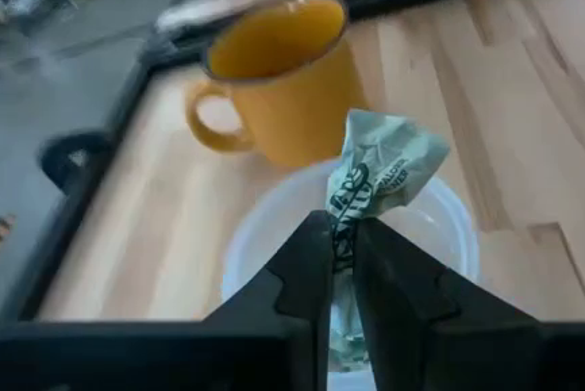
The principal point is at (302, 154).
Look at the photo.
Q: How many cm is the pale green paper sachet from the camera along each axis? The axes are x right, y down, z forward; give signed x, y, z.
A: 2.2, -0.1, 10.8
Q: Roughly where is the cup relative to the camera, in cm? Use x right, y down, z forward for the axes and give x, y, z.
A: -0.6, -1.8, 30.7
